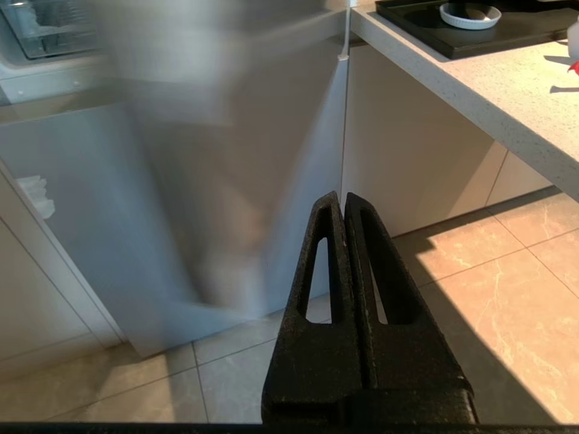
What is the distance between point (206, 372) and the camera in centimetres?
114.0

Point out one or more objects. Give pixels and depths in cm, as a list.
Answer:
- counter (494, 102): 48.4 cm
- floor tiles (525, 301): 123.9 cm

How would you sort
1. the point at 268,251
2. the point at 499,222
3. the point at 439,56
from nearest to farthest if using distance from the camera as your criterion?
the point at 439,56
the point at 268,251
the point at 499,222

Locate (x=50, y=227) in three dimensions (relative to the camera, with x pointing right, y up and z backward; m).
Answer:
(-0.449, -0.020, -0.770)

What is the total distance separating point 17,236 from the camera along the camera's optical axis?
33.84 inches

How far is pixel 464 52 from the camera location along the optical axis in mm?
580

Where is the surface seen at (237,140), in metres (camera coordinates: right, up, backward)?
(-0.099, 0.149, -0.779)

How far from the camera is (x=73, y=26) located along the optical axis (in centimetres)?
64.8

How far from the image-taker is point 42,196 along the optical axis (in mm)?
722

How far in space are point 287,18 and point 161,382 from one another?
98.9cm

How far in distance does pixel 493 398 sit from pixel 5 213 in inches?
49.09

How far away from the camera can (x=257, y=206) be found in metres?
0.91

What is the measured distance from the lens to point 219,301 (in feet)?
3.63

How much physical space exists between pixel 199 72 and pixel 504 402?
110.6 cm

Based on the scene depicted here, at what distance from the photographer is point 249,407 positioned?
1065mm

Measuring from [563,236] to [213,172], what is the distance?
1.32 metres

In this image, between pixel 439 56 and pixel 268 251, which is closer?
pixel 439 56

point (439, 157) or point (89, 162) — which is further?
point (439, 157)
